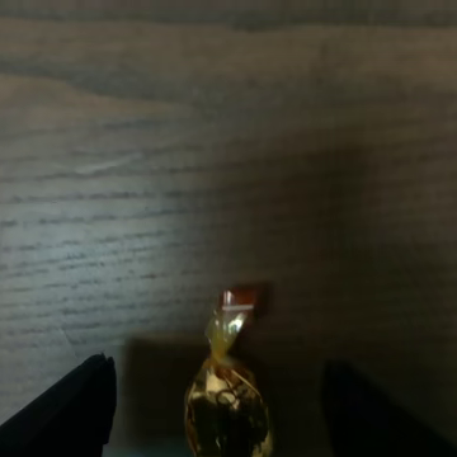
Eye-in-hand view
Pointing the fingers straight at the gold candy at (x=226, y=405) calls for a shift of 0.0 centimetres to the right and 0.9 centimetres down.
